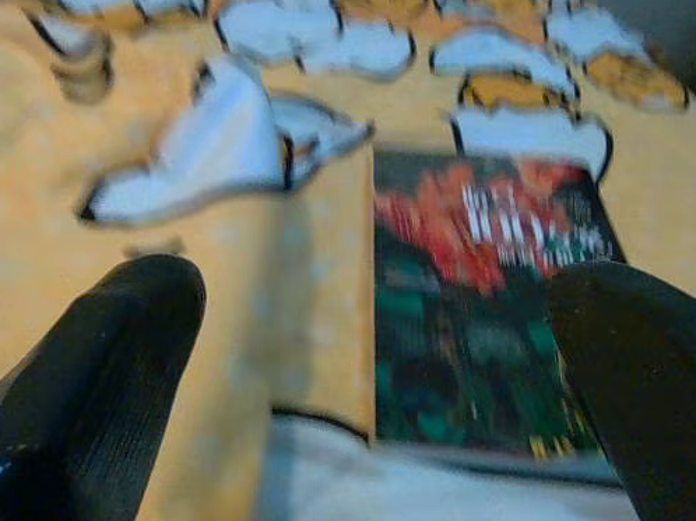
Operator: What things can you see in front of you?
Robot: I can see a dark item with a red-patterned cover lying on a patterned cloth, between my two black gripper fingers.
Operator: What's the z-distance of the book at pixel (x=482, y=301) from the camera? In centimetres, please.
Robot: Its depth is about 29.1 centimeters.
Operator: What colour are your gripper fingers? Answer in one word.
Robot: Black
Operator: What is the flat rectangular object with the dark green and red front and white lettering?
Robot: It looks like a book
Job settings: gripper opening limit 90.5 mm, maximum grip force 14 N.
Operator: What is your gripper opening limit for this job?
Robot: 90.5 mm
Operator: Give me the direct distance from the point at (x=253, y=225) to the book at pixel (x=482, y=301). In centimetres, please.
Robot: Approximately 12.9 centimeters.
